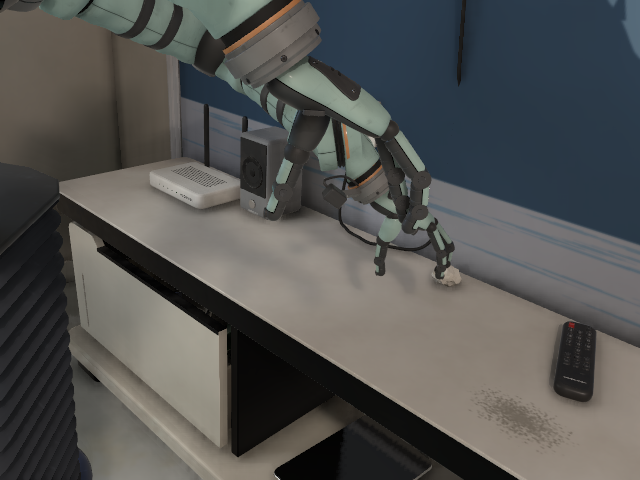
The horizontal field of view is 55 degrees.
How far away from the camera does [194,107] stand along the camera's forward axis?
1.49 m

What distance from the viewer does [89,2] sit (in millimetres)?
746

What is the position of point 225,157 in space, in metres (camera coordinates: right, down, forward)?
(-0.226, -0.197, 1.458)

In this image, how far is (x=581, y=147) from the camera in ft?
2.83

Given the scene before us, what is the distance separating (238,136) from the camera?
140.1 cm

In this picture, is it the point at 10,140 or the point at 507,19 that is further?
the point at 10,140

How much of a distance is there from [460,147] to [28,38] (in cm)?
115.5

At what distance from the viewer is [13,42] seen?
1.51 metres

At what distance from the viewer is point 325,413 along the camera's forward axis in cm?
124.1

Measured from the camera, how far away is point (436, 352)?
82.4cm

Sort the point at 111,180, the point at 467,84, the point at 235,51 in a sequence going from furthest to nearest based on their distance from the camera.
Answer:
1. the point at 111,180
2. the point at 467,84
3. the point at 235,51

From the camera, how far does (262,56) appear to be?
0.36 metres

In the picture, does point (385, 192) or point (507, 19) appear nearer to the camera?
point (385, 192)

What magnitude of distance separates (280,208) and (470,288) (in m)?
0.62

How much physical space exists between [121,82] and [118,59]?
6.2cm

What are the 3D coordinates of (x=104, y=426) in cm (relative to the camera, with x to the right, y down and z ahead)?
(-45.7, 39.6, 129.3)

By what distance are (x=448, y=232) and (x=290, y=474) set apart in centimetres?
51.0

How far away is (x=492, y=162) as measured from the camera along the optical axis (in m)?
0.97

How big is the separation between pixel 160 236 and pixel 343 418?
1.686 feet

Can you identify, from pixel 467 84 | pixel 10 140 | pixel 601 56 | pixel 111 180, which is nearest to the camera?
pixel 601 56

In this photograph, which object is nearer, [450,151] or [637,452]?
[637,452]

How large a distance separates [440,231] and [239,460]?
0.60 metres

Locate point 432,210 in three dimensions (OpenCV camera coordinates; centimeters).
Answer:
(19.8, -5.2, 107.4)
